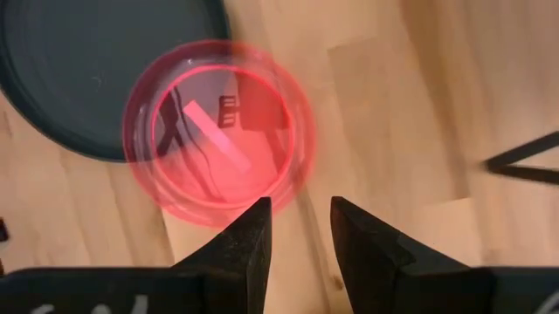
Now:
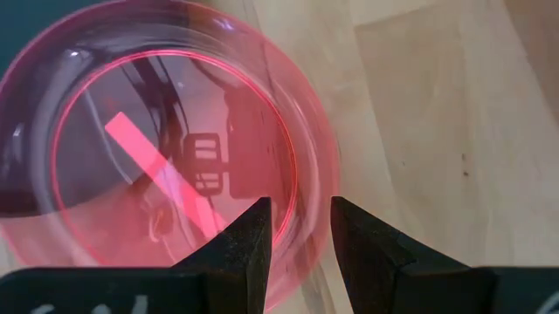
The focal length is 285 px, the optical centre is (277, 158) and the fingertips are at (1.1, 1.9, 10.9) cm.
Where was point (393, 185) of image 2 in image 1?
[348, 143]
